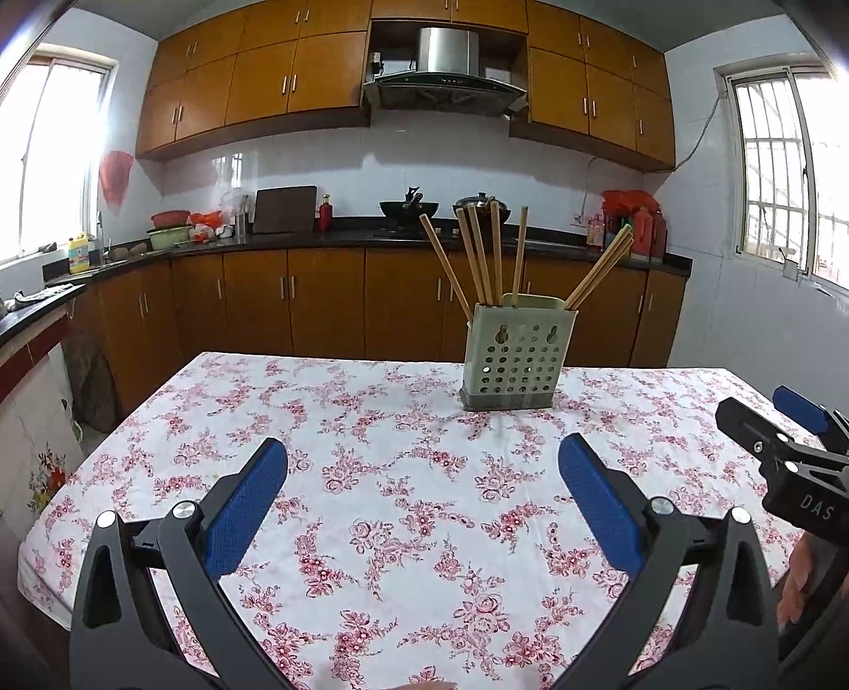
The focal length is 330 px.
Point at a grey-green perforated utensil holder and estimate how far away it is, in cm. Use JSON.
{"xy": [517, 348], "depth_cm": 39.7}
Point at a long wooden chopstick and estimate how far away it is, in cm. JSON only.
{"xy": [461, 214], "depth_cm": 29.4}
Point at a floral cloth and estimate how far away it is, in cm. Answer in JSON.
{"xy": [423, 542], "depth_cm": 23.1}
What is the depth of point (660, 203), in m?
1.722
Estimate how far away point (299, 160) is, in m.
1.764
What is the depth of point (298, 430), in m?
0.359
